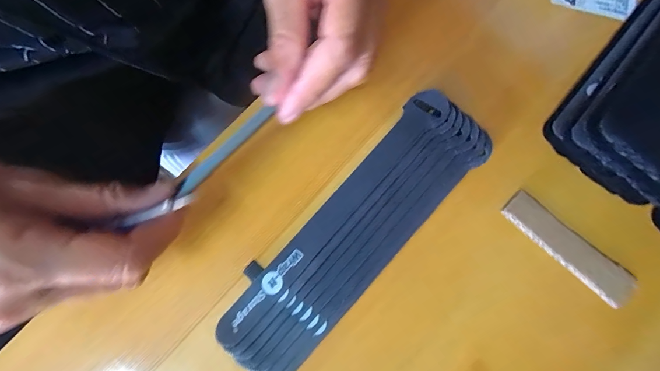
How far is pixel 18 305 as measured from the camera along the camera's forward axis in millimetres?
136

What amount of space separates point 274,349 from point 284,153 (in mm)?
118

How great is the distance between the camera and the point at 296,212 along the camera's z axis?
0.212 metres

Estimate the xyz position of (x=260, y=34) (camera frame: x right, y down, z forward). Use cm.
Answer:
(-7.0, -15.1, 33.5)

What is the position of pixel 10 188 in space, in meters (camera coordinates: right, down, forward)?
(-0.138, 0.001, 0.145)

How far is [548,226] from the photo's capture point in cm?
20.4

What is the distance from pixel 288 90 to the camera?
160 millimetres

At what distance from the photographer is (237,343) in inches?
7.49

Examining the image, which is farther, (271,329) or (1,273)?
(271,329)

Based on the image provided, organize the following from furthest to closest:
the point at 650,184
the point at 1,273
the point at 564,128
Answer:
1. the point at 564,128
2. the point at 650,184
3. the point at 1,273

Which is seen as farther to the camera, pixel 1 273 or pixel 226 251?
pixel 226 251

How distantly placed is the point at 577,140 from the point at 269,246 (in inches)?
7.53

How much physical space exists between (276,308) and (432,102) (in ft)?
0.528

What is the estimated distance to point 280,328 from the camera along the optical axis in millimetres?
193

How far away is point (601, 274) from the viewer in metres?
0.201

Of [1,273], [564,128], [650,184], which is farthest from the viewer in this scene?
[564,128]

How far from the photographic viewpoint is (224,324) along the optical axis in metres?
0.196

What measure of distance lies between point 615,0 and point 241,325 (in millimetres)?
338

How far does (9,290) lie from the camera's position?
130 mm

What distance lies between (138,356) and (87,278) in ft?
0.303

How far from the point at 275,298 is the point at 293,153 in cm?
9.1

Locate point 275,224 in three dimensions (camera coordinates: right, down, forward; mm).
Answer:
(-34, 25, 210)

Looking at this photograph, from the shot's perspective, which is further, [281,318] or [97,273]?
[281,318]
